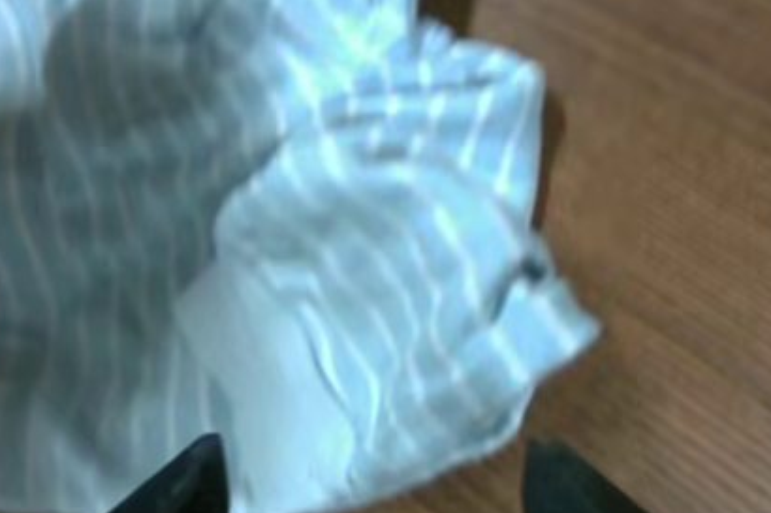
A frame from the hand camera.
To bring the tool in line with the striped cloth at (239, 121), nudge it left.
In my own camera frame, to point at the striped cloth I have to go up.
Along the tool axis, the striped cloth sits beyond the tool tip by 4.0 inches.
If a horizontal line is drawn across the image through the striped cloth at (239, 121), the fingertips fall below it.
